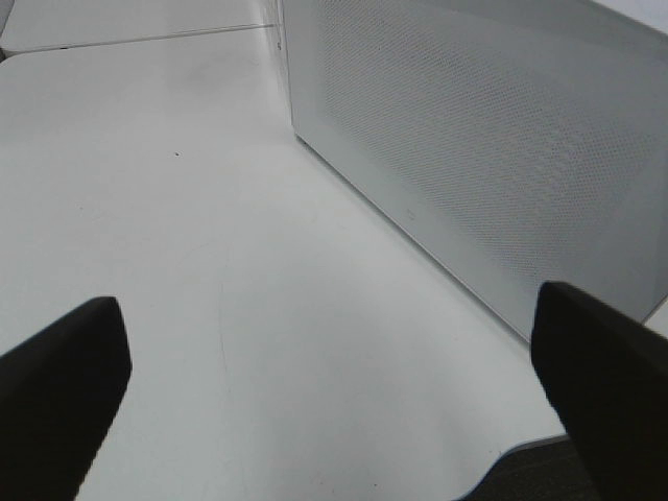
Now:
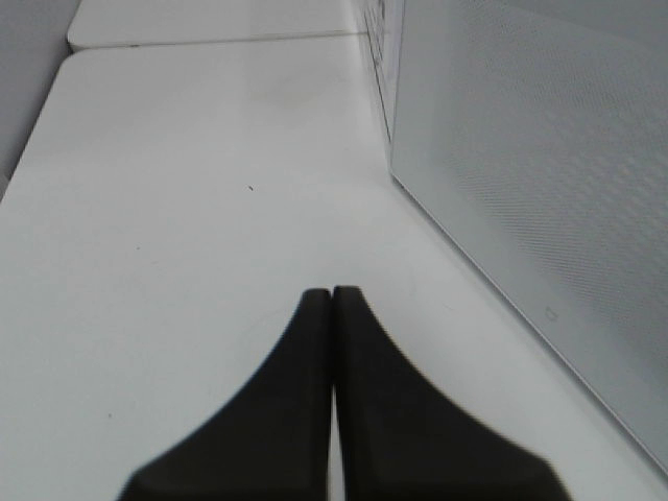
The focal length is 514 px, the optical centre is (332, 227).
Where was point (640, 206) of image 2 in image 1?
[435, 109]
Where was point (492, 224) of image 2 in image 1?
[364, 154]
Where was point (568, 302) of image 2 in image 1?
[417, 199]
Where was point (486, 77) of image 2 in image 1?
[339, 36]
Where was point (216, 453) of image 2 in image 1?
on the gripper
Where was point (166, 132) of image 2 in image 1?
[99, 115]
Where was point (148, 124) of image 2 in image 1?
[82, 111]
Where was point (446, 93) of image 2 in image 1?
[317, 54]
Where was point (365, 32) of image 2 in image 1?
[271, 25]
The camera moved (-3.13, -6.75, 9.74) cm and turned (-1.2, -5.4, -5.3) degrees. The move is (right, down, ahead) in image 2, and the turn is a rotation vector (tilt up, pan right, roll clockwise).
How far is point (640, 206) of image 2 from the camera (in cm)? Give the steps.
In image 1: (435, 109)
Lens distortion: small
Corrected for the turn = (435, 109) rotated by (1.2, 5.4, 5.3) degrees = (499, 107)
Shift in x = 499 - 640 = -141 px
Pixels from centre = 499 - 332 = 167 px
Depth = (focal length * move right - pixels from centre * move ahead) / shift = (514 * (-3.13) - 167 * 9.74) / (-141) = (-1608.82 - 1626.58) / (-141) = -3235.4 / (-141) = 22.9 cm
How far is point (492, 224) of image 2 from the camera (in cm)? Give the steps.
In image 1: (364, 154)
Lens distortion: small
Corrected for the turn = (364, 154) rotated by (1.2, 5.4, 5.3) degrees = (420, 148)
Shift in y = 148 - 224 = -76 px
Pixels from centre = 148 - 227 = -79 px
Depth = (focal length * move down - pixels from centre * move ahead) / shift = (514 * (-6.75) - (-79) * 9.74) / (-76) = (-3469.5 - (-769.46)) / (-76) = -2700.04 / (-76) = 35.5 cm
